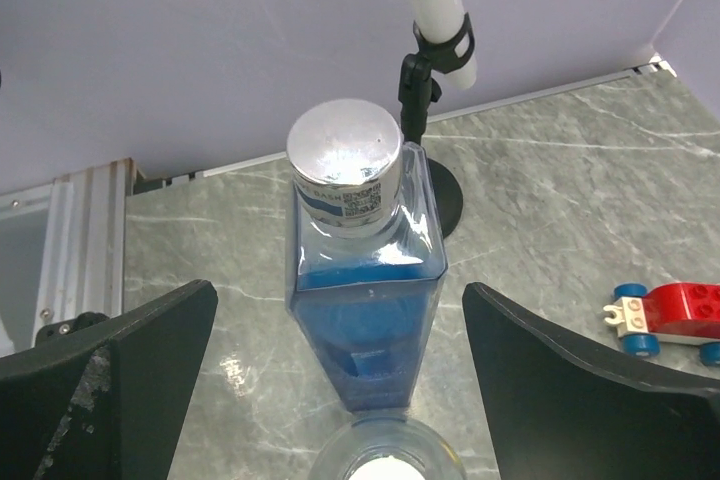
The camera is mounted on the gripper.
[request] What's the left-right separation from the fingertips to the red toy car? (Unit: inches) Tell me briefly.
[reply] That's 10.6 inches to the right.
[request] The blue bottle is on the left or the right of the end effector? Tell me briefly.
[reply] From what I can see, right.
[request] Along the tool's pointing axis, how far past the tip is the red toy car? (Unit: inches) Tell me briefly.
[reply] I'd say 3.6 inches.
